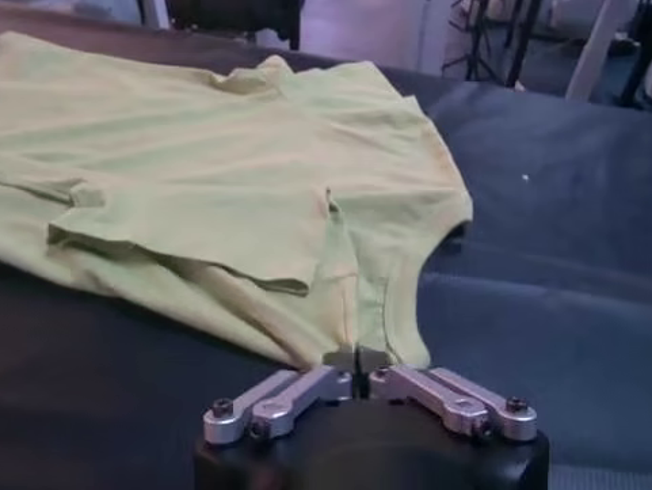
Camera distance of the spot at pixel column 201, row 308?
About 26.4 cm
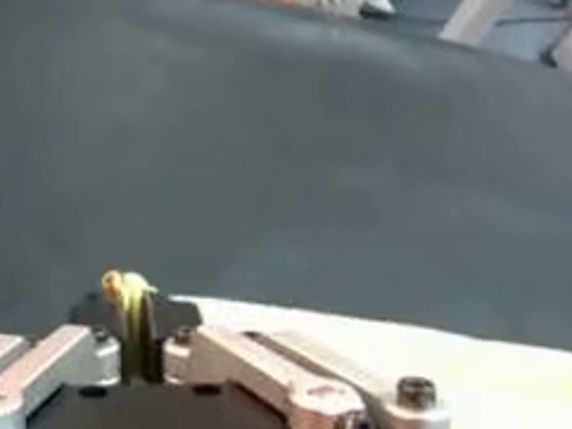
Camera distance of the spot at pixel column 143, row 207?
About 25.7 cm
